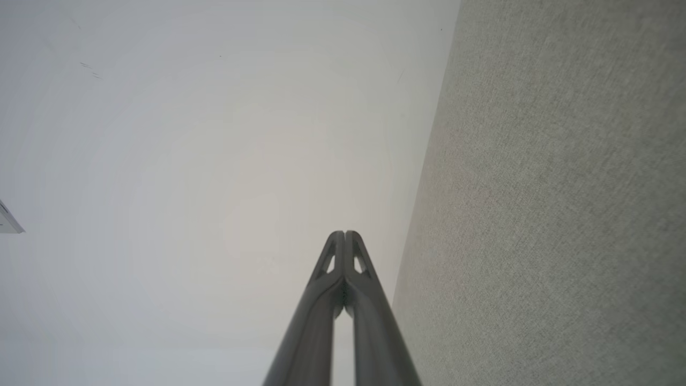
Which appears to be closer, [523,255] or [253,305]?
[523,255]

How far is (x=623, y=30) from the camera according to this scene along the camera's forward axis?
10.8 centimetres

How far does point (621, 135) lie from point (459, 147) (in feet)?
0.512

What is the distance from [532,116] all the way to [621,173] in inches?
2.57

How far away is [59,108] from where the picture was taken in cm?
45.6

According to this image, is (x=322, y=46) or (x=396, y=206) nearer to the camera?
(x=322, y=46)

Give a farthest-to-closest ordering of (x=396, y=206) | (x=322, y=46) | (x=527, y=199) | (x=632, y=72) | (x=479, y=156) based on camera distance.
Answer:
(x=396, y=206), (x=322, y=46), (x=479, y=156), (x=527, y=199), (x=632, y=72)

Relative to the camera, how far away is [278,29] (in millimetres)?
456

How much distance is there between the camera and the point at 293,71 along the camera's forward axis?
0.487 metres

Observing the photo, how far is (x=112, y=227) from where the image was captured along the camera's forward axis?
575 mm

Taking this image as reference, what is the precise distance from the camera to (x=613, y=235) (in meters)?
0.116

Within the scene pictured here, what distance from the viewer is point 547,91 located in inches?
6.03

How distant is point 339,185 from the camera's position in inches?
23.00

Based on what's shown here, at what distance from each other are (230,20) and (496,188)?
48.2 cm

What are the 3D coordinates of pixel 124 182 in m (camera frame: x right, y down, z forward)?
(-0.448, -0.018, 0.534)

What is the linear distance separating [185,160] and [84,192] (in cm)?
23.1

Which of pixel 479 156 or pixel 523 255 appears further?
pixel 479 156

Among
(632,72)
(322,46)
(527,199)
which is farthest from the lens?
(322,46)

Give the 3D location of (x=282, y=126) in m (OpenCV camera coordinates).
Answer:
(-0.117, -0.128, 0.524)

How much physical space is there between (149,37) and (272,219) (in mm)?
404

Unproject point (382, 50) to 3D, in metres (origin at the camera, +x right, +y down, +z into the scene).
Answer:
(0.078, -0.266, 0.496)

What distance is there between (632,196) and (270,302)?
76.4 centimetres

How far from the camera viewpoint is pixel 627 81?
0.108 metres
